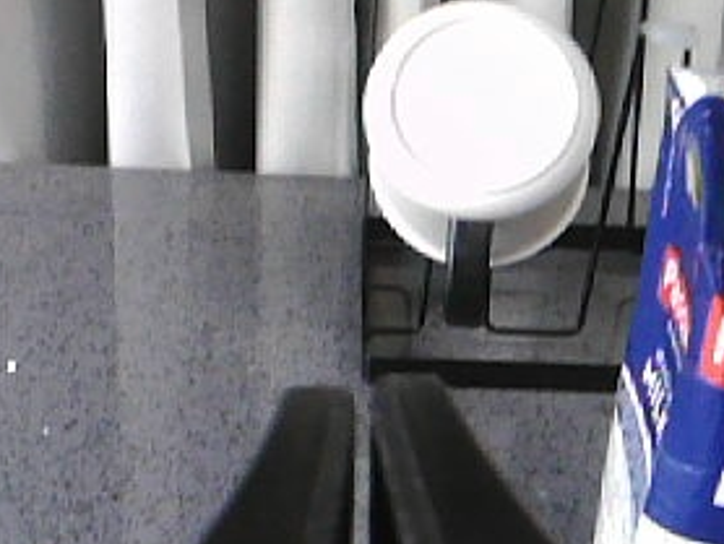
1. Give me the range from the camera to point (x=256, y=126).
73.3 cm
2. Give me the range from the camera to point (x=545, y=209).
49.2 cm
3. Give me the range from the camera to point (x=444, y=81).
46.3 cm
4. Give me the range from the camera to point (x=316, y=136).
71.3 cm
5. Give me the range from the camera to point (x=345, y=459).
9.9 cm
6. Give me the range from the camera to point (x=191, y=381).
54.6 cm
